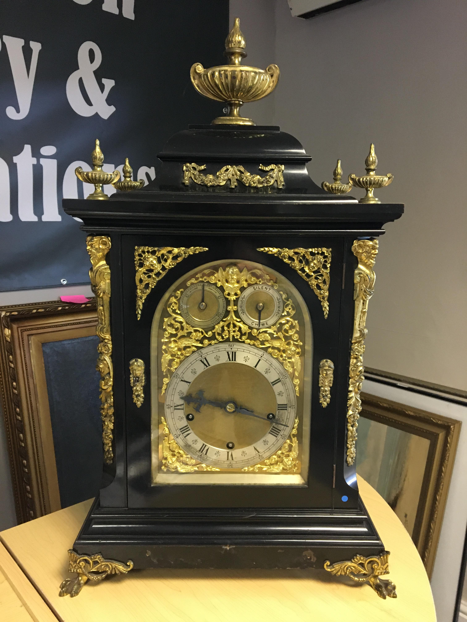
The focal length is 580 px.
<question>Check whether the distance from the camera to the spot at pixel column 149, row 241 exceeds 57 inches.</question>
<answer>No</answer>
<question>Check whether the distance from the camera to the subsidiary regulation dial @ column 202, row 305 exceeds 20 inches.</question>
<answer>Yes</answer>
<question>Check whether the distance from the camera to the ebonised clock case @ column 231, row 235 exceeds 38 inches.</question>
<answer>No</answer>
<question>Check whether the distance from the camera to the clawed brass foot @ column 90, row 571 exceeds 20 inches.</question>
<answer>Yes</answer>
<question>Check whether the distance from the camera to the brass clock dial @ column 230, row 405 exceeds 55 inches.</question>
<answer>No</answer>
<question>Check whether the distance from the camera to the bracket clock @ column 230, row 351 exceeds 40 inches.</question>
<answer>No</answer>
